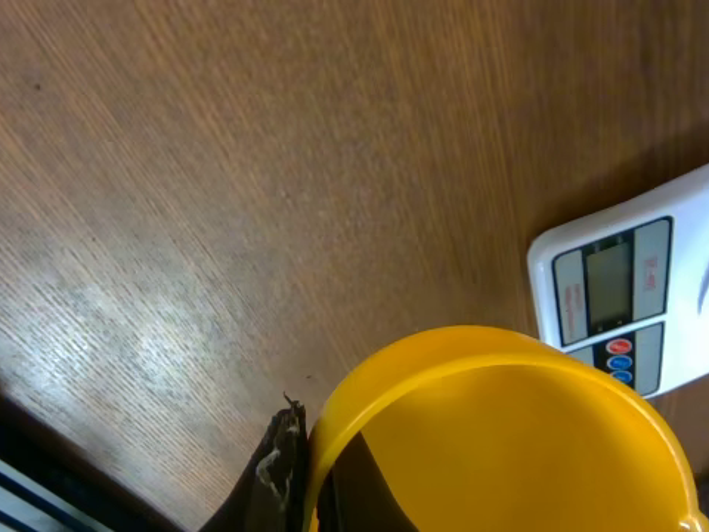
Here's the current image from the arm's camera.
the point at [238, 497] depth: 0.061 m
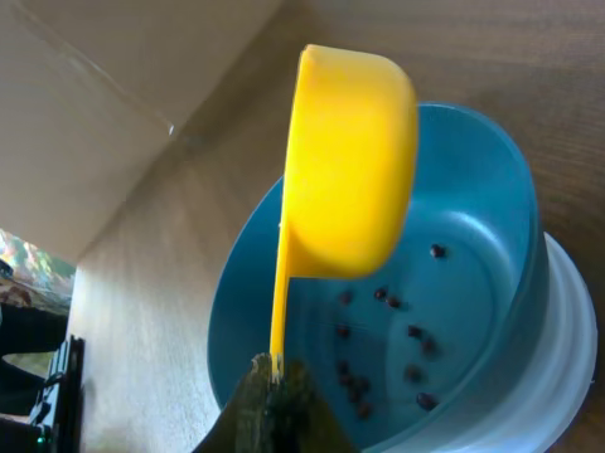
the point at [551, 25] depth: 0.314 m
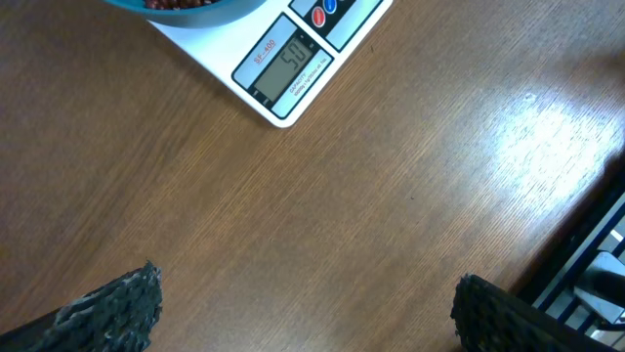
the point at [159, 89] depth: 0.272 m
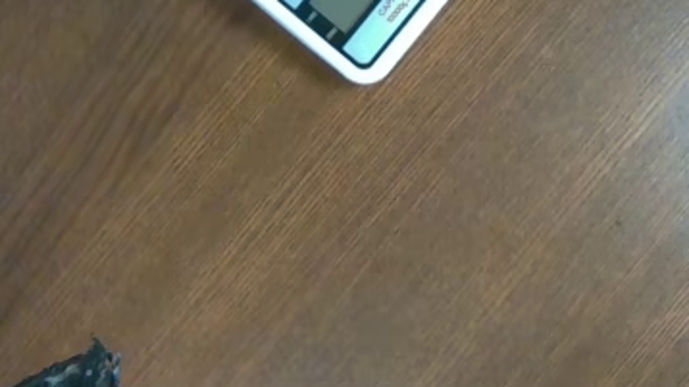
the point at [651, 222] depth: 0.272 m
